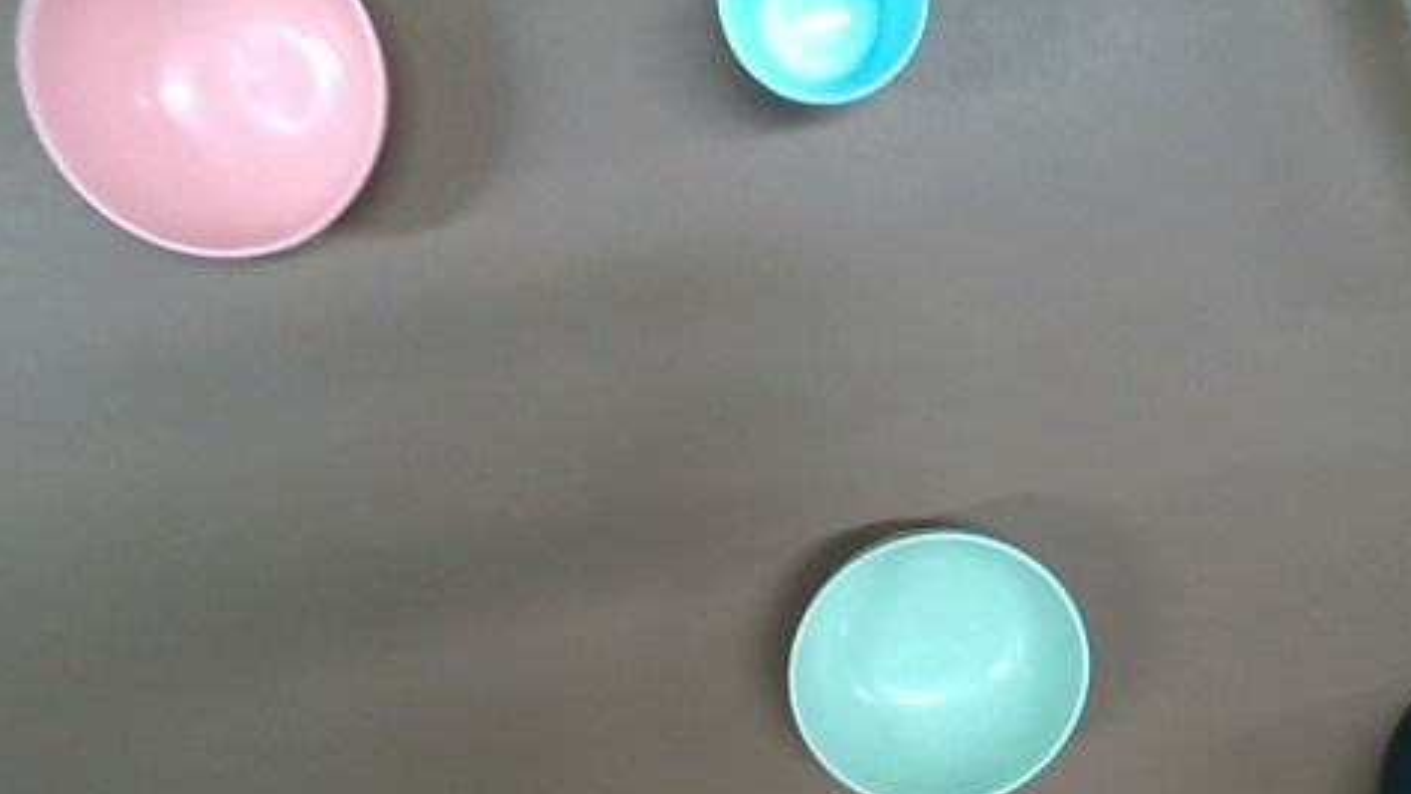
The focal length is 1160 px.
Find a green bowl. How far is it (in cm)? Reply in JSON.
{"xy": [941, 658], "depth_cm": 56.3}
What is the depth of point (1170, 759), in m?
0.589
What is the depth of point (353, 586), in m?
0.545
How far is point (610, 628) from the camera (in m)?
0.557
